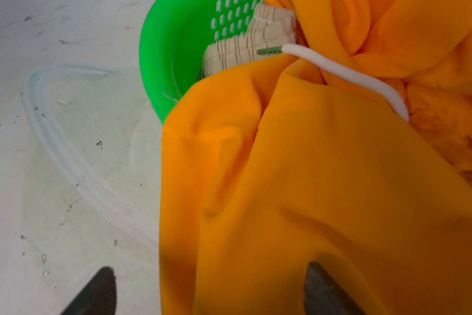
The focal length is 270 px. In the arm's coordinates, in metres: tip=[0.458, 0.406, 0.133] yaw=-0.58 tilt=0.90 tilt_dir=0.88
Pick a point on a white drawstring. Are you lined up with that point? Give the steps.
White drawstring: at (347, 74)
Where the gripper would land if lowered straight down: (180, 263)
Gap right in the image ≈ 0.070 m
Gap up in the image ≈ 0.078 m
Image right, in the arm's axes = (cos(yaw), sin(yaw)) = (cos(-0.58), sin(-0.58)) = (0.836, -0.548)
Image up, in the arm's axes = (-sin(yaw), cos(yaw)) = (0.548, 0.836)
Move = gap right · image right + gap up · image up = 0.070 · (0.836, -0.548) + 0.078 · (0.548, 0.836) = (0.101, 0.027) m
Goal = tip + move = (0.458, 0.406) + (0.101, 0.027) = (0.559, 0.433) m
Distance to move = √(0.101² + 0.027²) = 0.105 m
Lined up (within 0.02 m)? 0.105 ≥ 0.02, so no
